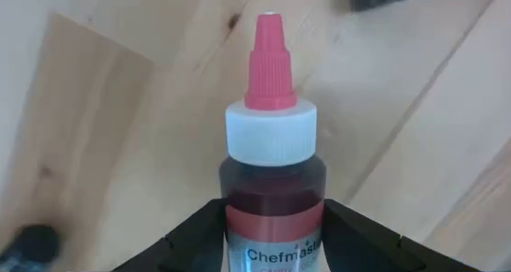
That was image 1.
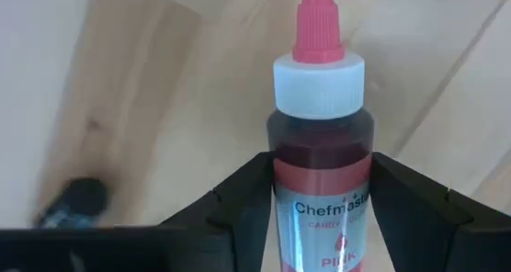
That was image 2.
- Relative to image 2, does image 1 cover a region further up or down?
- Up.
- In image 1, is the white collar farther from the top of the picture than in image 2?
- Yes.
